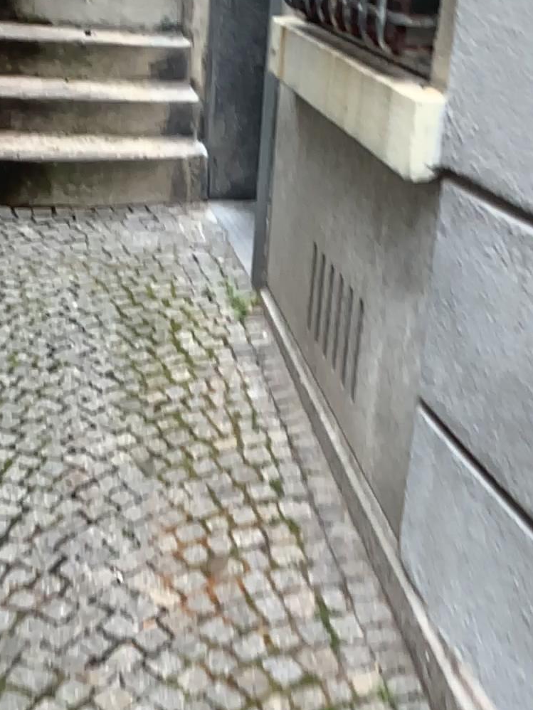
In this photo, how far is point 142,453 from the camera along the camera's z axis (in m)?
2.50

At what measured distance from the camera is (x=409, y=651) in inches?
76.4

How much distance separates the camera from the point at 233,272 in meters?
3.47

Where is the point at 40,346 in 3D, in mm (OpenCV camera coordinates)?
(-579, -21, 2934)

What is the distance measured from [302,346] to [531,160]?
1.28 metres

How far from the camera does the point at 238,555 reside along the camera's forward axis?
2178mm

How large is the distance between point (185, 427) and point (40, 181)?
186 centimetres

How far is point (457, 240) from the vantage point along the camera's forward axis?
174cm

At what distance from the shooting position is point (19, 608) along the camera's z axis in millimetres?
1998

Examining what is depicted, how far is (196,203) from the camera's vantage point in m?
4.18

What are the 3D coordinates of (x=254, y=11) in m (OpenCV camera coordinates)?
(-0.04, -1.23, 3.99)

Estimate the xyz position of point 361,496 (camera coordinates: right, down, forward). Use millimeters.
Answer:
(188, 279, 2251)

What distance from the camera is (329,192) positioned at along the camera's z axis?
2.50m

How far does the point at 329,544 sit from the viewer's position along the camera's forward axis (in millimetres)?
2209
